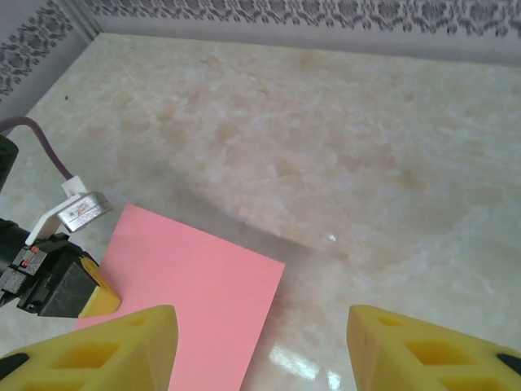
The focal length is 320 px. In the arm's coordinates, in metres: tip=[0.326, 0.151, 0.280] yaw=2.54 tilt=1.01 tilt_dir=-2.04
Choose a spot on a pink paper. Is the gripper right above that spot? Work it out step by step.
Pink paper: pixel (220, 285)
Where the gripper would land: (318, 370)
Gap right in the picture ≈ -0.079 m
Gap up in the picture ≈ 0.068 m
Picture right, in the arm's axes = (cos(yaw), sin(yaw)) = (cos(2.54), sin(2.54)) = (-0.824, 0.566)
Picture up, in the arm's axes = (-sin(yaw), cos(yaw)) = (-0.566, -0.824)
Move = gap right · picture right + gap up · picture up = -0.079 · (-0.824, 0.566) + 0.068 · (-0.566, -0.824) = (0.027, -0.101) m
Target = tip + move = (0.326, 0.151) + (0.027, -0.101) = (0.353, 0.050) m
Length of the move = √(0.027² + (-0.101)²) = 0.105 m
Lined up (within 0.02 m)? 0.105 ≥ 0.02, so no
